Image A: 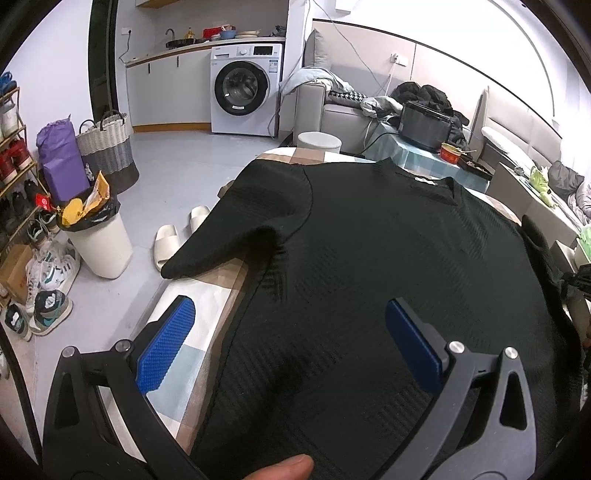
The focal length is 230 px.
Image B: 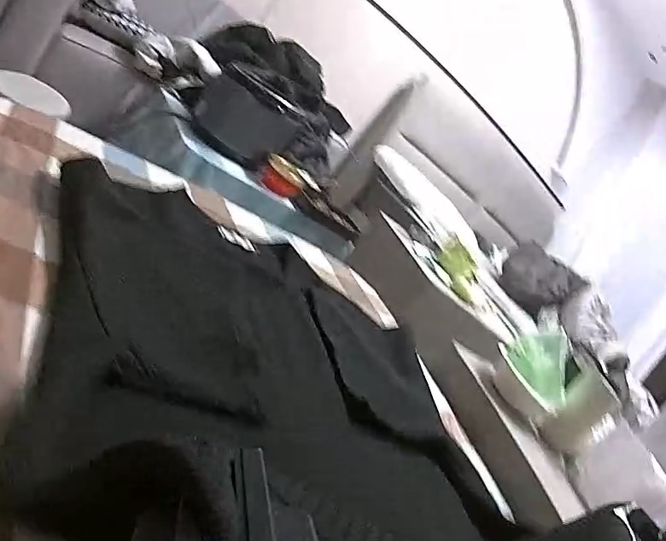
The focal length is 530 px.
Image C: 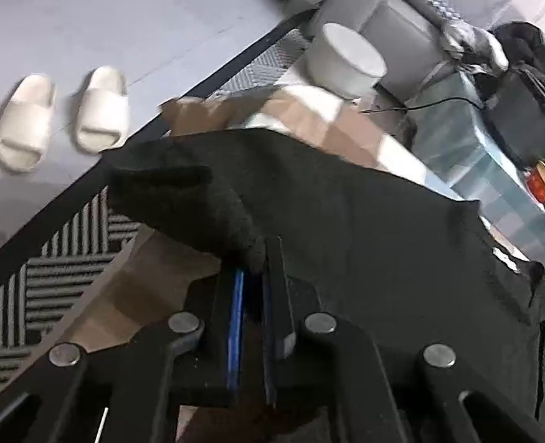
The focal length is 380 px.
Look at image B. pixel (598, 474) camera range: 79.0 centimeters.
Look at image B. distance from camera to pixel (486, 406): 77.5 centimeters.
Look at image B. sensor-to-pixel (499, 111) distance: 392.4 centimeters.
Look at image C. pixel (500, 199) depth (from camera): 109.0 centimeters.
